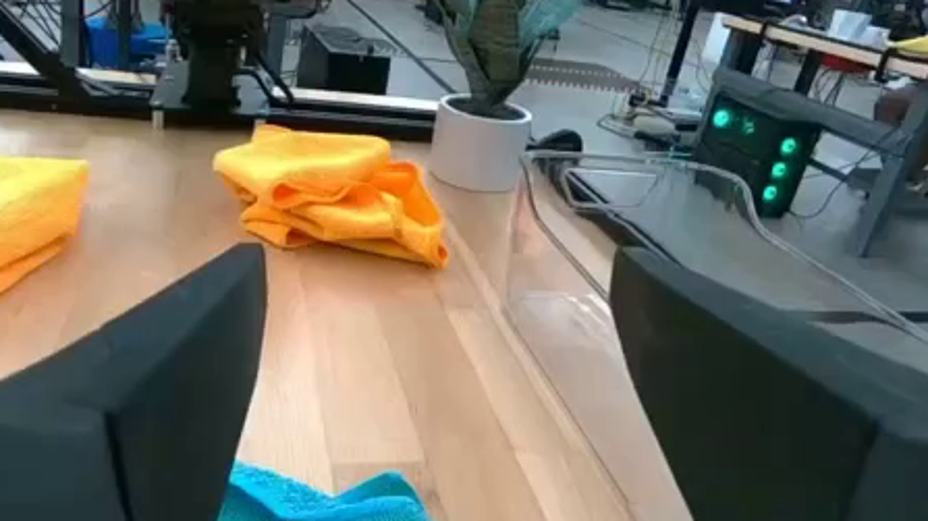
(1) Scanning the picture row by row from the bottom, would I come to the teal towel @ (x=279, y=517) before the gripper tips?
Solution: Yes.
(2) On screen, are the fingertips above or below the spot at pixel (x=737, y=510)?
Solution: Above.
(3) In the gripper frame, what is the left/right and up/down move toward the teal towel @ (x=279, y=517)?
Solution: Left 4.5 cm and down 13.9 cm.
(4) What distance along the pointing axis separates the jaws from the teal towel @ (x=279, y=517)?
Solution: 8.4 cm.
